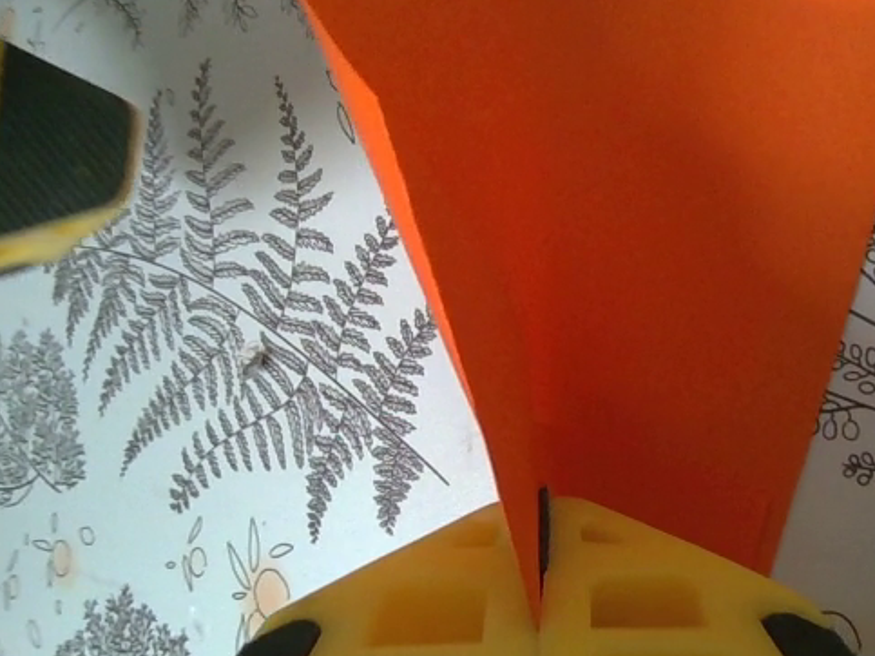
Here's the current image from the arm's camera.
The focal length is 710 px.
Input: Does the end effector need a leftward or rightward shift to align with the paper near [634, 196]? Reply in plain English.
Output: Compared with the jaws, the paper near [634, 196] is off to the right.
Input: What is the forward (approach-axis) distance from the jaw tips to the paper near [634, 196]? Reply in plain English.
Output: The remaining forward travel before the fingers are even with the paper near [634, 196] is 31 millimeters.
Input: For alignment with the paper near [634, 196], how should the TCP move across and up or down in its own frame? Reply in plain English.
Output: To center the paper near [634, 196] on the tool axis, the gripper moves 15 millimeters to the right and 36 millimeters up.
